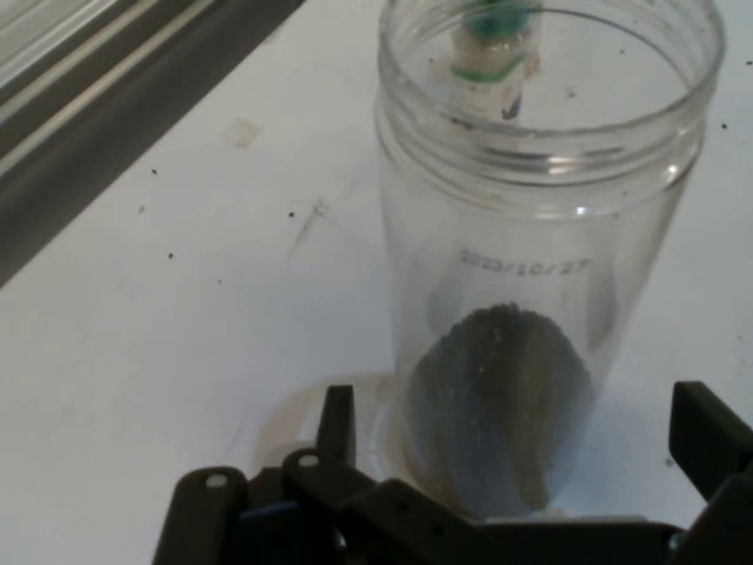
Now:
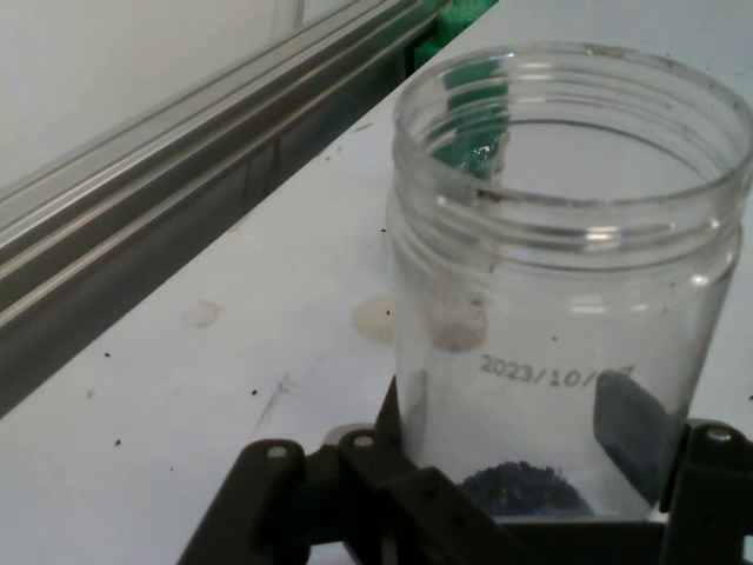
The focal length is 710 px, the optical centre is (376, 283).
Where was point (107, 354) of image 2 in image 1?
[154, 171]
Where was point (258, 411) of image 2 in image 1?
[294, 233]
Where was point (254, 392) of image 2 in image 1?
[291, 214]
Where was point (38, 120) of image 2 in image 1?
out of view
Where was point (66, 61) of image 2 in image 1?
out of view
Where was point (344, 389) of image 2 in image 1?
[375, 214]
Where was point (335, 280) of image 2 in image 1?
[370, 102]
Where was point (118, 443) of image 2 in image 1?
[170, 256]
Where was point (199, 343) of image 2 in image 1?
[238, 163]
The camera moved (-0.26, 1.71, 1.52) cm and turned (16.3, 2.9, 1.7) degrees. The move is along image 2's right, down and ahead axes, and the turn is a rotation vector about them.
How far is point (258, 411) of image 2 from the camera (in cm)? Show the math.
Same point in image 1: (294, 233)
Lens distortion: small
With the camera's turn undone = (294, 233) rotated by (-16.3, -2.9, -1.7) degrees = (257, 441)
Shift in y = 441 - 411 = 30 px
Pixels from centre = 441 - 283 = 158 px
Depth = (focal length * move down - pixels from centre * move ahead) / shift = (710 * 1.71 - 158 * 1.52) / 30 = (1214.1 - 240.16) / 30 = 973.94 / 30 = 32.5 cm
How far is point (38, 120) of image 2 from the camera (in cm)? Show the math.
Same point in image 1: out of view, so can't triangulate
Depth: about 54.4 cm
